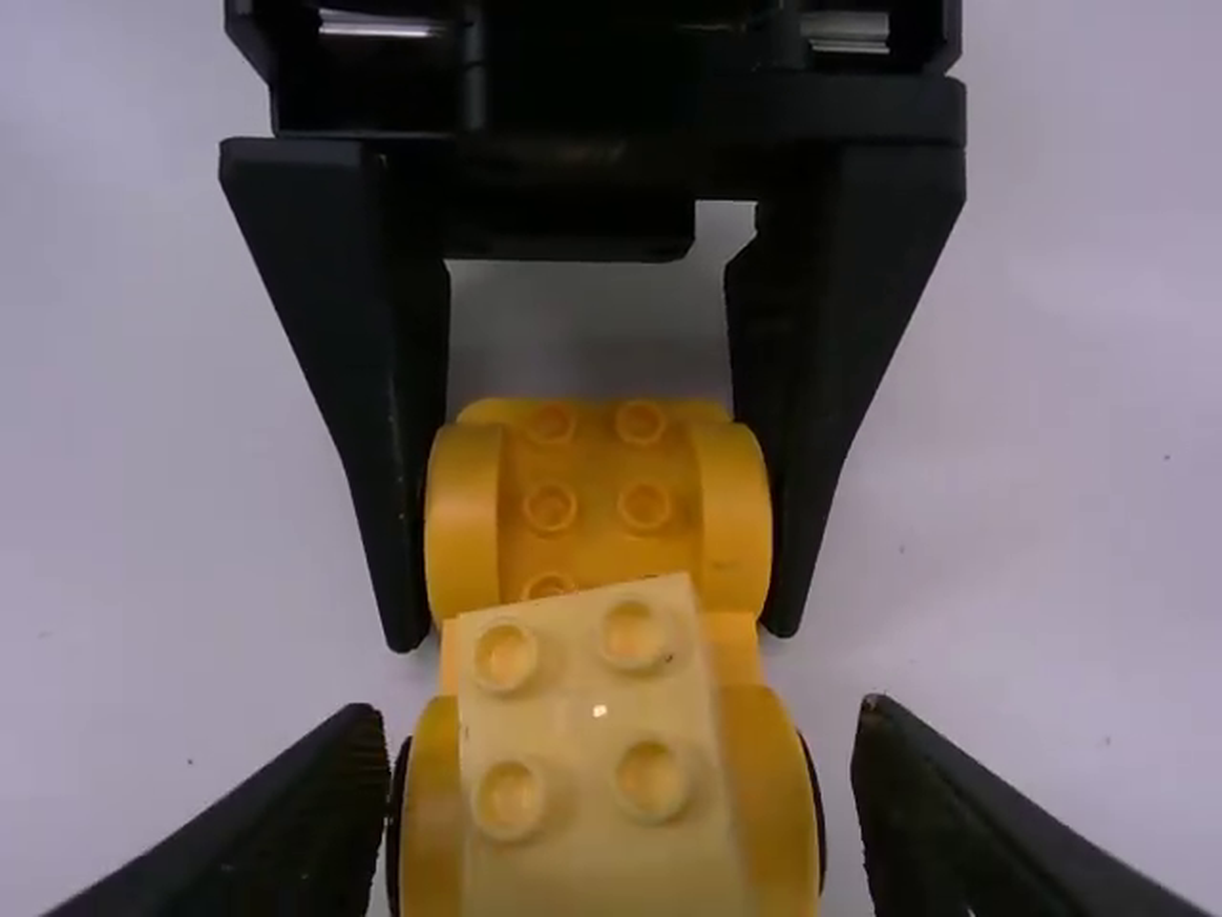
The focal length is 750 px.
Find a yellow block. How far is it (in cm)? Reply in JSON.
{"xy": [554, 497], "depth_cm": 12.5}
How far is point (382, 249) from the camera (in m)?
0.10
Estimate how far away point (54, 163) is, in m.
0.19
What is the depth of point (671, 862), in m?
0.08
